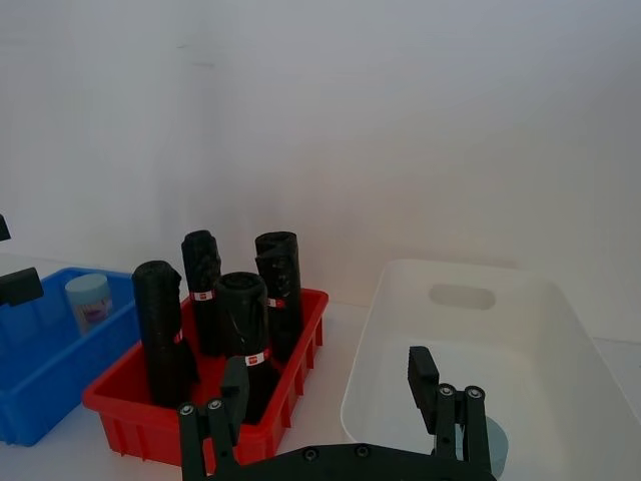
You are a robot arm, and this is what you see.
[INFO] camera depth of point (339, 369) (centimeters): 48.3
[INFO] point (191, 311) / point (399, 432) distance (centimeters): 27.8
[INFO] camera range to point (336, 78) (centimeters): 50.3
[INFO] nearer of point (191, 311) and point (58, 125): point (191, 311)
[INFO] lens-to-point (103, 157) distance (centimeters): 64.5
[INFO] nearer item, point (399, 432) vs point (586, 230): point (399, 432)
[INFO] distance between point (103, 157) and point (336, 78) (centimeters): 40.9
